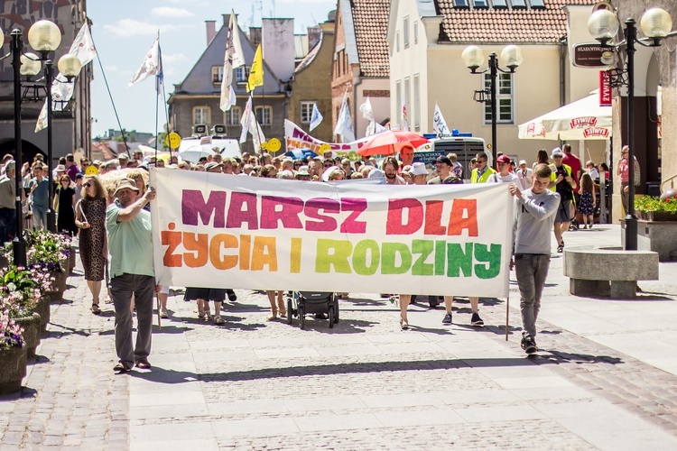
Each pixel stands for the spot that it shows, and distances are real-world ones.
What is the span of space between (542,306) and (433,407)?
5.89 metres

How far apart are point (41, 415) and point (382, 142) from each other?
21.3 meters

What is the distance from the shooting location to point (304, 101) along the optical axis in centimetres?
7969

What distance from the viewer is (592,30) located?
16078 mm

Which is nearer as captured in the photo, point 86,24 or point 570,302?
point 570,302

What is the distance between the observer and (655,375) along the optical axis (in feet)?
31.6

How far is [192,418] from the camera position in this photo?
8.26 meters

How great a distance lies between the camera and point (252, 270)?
36.4ft

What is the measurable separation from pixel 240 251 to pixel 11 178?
1248cm

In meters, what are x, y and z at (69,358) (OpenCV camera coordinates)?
(-2.71, 1.34, 11.08)

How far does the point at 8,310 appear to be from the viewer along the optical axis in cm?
1005

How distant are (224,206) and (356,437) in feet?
13.3

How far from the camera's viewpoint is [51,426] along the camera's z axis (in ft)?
26.6

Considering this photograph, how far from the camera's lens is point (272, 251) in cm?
1113

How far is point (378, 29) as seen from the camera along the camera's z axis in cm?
6031

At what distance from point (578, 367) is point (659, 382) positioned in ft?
3.08

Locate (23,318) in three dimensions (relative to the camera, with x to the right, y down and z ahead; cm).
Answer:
(-293, 87, 1020)

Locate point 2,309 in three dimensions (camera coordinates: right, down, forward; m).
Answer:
(-3.06, 0.77, 9.97)

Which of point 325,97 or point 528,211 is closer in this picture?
point 528,211

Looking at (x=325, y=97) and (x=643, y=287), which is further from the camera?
(x=325, y=97)

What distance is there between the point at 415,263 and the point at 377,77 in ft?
156

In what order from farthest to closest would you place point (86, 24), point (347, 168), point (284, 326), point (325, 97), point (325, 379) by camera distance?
1. point (325, 97)
2. point (86, 24)
3. point (347, 168)
4. point (284, 326)
5. point (325, 379)

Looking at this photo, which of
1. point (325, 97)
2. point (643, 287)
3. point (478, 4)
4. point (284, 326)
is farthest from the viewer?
point (325, 97)
